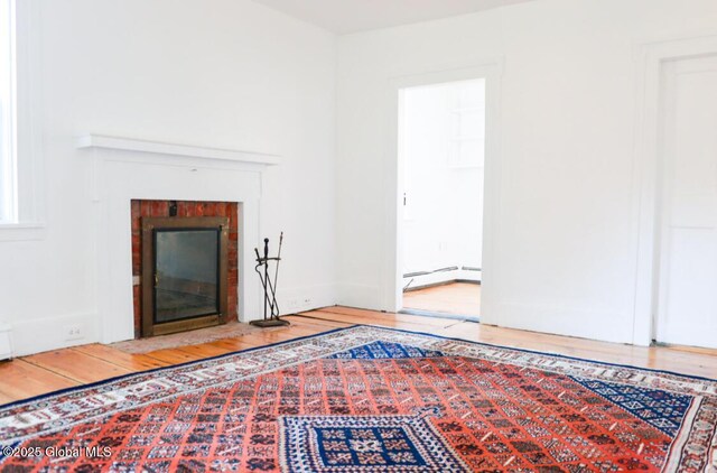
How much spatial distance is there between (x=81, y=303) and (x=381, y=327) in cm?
232

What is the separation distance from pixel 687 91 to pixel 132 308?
14.6 feet

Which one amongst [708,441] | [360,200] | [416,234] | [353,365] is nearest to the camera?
[708,441]

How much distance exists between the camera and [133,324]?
430 centimetres

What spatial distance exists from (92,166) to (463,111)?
520 cm

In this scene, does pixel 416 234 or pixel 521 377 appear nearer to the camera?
pixel 521 377

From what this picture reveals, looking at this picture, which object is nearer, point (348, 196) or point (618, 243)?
point (618, 243)

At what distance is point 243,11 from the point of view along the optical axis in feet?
16.7

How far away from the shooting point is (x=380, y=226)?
5840 mm

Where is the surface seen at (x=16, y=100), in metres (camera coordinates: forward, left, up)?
(3.72, 2.19, 0.87)

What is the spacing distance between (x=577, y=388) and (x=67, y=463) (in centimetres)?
258

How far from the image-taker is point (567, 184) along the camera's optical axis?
479cm

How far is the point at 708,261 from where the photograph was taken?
4.34 meters

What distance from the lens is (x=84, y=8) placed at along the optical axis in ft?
13.2

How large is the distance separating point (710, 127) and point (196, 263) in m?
4.09

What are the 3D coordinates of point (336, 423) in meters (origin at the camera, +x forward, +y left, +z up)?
(2.71, 0.10, -0.87)

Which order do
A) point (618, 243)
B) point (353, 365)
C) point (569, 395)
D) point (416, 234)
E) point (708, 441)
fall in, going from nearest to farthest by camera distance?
point (708, 441), point (569, 395), point (353, 365), point (618, 243), point (416, 234)

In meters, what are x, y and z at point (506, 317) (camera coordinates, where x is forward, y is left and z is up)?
(5.08, -1.30, -0.71)

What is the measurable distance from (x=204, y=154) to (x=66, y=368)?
189 centimetres

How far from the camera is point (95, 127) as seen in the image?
13.5ft

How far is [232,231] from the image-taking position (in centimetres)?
510

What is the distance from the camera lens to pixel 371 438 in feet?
8.32

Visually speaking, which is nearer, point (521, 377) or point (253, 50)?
point (521, 377)
